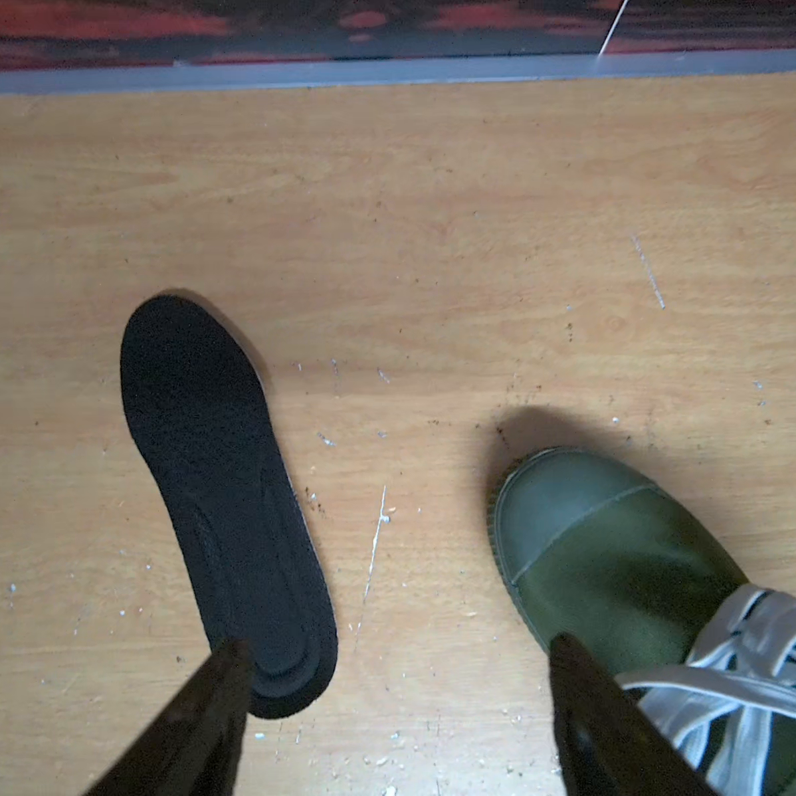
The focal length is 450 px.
How do the black insole at (195, 404) and the green shoe at (779, 705) compare, which is closer to the camera?
=> the green shoe
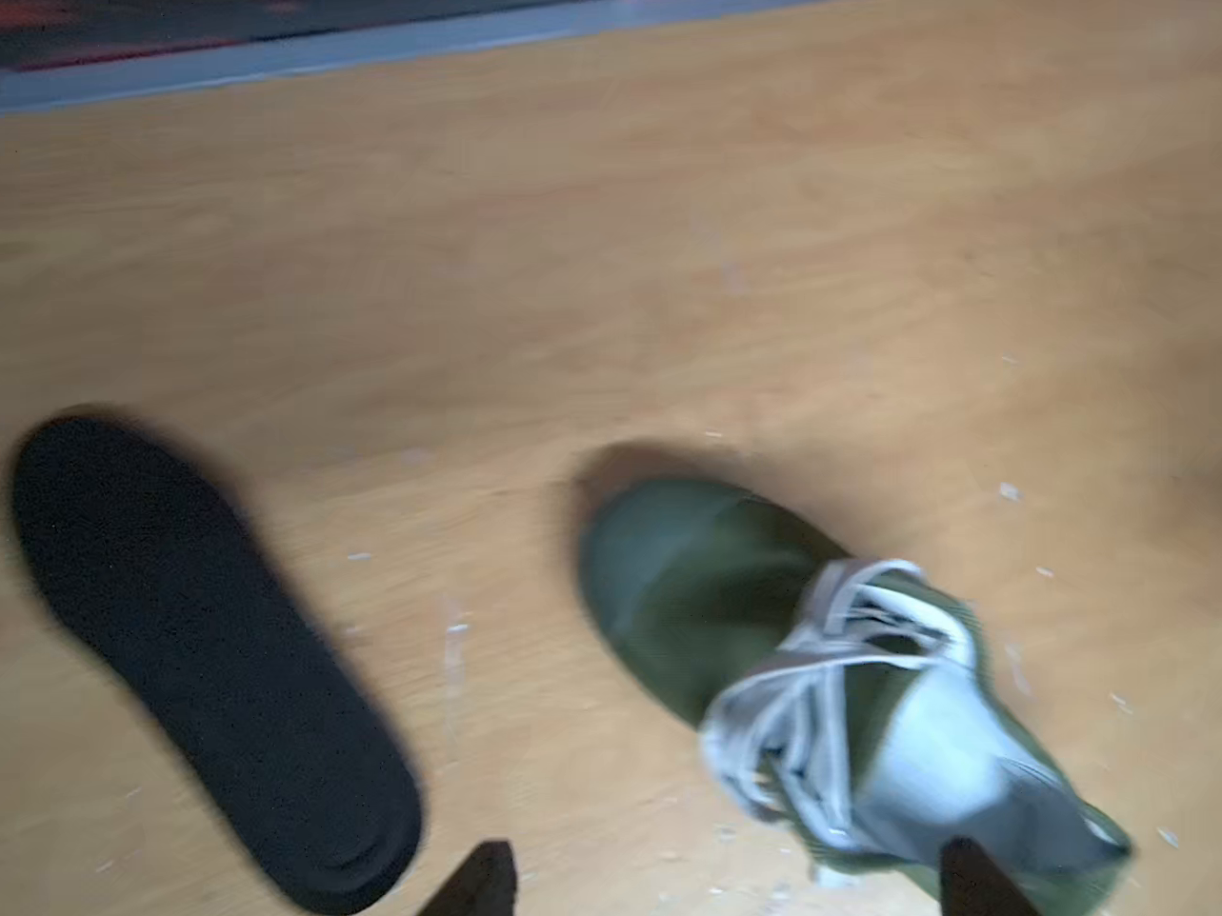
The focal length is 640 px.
How do the black insole at (153, 576) and the green shoe at (820, 663) compare, which is closer to the camera?
=> the green shoe
